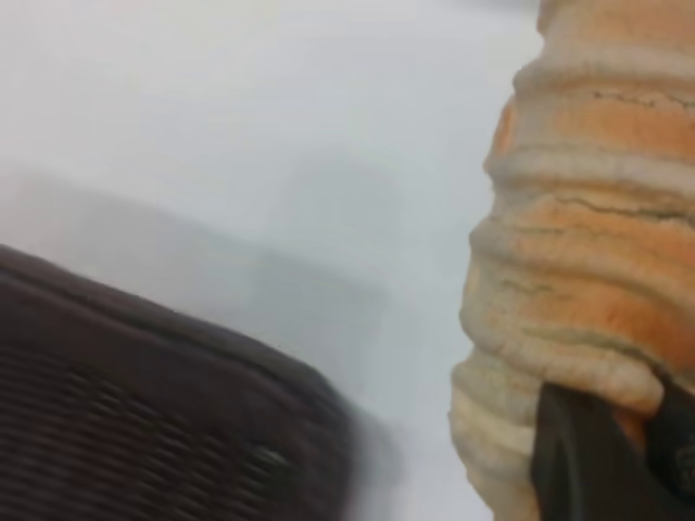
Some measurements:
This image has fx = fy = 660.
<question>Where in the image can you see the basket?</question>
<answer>(163, 424)</answer>
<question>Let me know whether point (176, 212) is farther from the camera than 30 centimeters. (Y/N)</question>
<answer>Y</answer>
